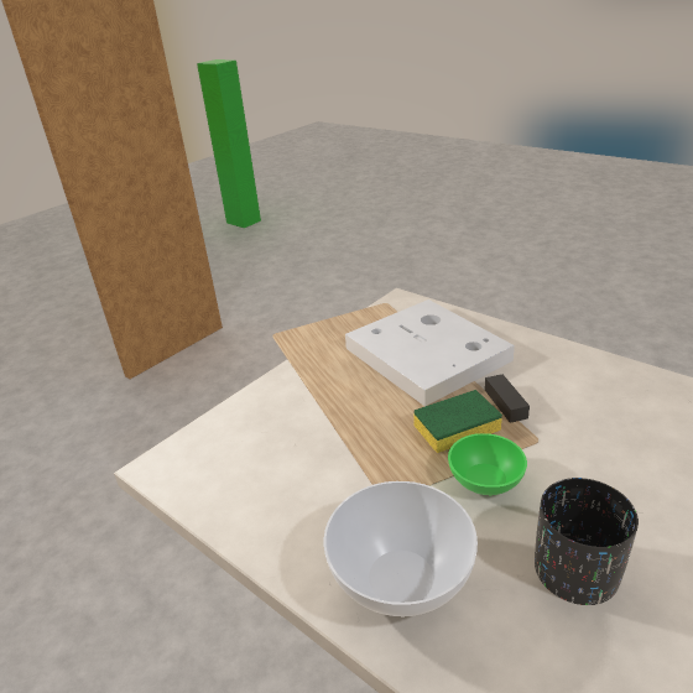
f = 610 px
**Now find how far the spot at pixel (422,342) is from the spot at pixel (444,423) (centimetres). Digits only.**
21.2

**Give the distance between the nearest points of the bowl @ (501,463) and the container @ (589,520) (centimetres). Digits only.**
6.0

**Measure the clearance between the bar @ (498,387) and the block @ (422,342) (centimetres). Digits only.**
2.7

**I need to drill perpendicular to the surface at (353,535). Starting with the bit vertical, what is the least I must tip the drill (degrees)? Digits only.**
53

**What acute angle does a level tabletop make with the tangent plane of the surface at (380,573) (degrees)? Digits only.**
0

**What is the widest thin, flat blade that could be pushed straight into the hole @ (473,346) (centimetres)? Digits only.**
2.7

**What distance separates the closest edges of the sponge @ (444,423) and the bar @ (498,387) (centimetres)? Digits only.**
1.9

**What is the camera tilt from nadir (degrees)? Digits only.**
58

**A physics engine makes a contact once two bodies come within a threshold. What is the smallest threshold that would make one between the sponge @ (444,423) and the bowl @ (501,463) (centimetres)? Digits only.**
2.2

